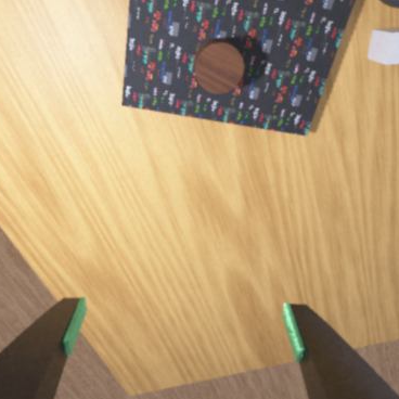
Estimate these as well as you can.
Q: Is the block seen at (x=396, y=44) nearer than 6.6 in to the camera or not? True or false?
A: False.
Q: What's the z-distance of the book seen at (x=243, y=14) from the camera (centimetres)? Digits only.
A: 37.1
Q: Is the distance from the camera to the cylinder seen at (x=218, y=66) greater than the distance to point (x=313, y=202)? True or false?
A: False.
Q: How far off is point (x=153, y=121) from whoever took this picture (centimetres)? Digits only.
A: 45.0
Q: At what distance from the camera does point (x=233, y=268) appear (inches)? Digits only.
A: 22.9
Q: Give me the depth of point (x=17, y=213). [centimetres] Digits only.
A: 51.3
